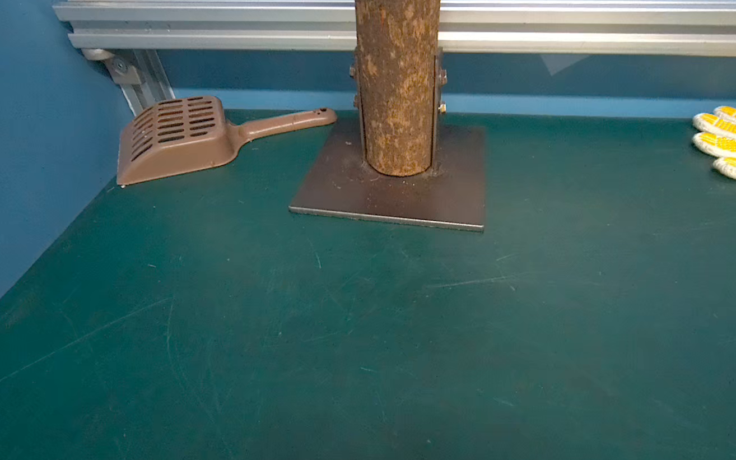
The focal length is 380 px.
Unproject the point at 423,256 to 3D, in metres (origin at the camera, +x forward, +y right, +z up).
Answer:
(0.239, 0.036, -0.017)

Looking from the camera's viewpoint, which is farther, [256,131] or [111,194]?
[256,131]

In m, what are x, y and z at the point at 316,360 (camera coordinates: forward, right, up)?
(0.192, -0.026, -0.064)

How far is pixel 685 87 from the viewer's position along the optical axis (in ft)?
1.195

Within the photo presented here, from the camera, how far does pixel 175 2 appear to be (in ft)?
1.174

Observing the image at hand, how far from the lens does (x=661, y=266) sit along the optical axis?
21.6cm

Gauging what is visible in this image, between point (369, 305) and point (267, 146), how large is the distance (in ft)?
0.661

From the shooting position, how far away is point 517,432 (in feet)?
0.504

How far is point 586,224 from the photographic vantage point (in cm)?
24.8

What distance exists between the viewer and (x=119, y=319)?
225mm

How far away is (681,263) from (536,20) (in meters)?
0.209

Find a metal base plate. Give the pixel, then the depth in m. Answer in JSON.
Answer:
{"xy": [390, 200], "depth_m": 0.278}

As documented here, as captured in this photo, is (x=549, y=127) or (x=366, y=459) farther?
(x=549, y=127)

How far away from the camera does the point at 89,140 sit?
374 mm

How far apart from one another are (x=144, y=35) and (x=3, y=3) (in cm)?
8.5

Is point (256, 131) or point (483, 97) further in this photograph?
point (483, 97)

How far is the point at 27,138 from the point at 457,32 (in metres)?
0.343

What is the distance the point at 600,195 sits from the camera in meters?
0.270
